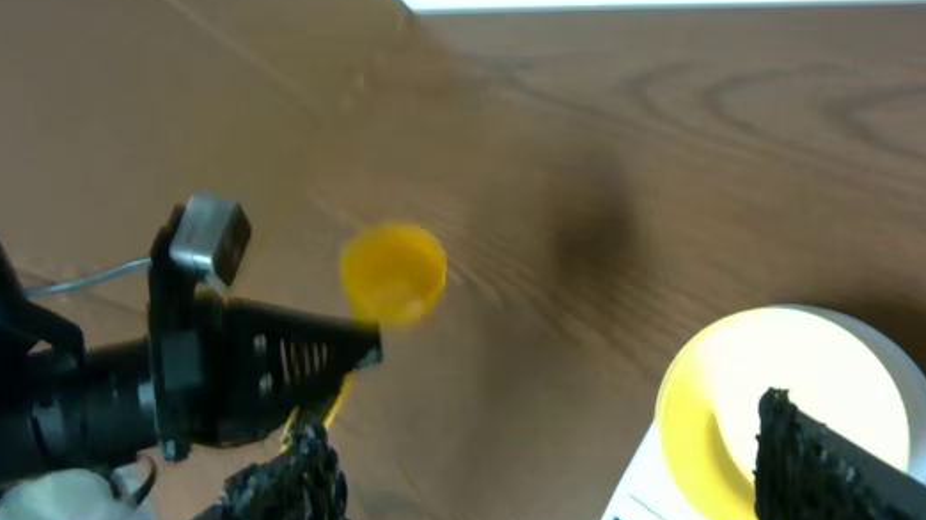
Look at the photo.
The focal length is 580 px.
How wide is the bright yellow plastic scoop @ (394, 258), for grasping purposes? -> Approx. 2.5 in
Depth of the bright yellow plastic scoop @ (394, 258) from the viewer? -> Approx. 14.5 in
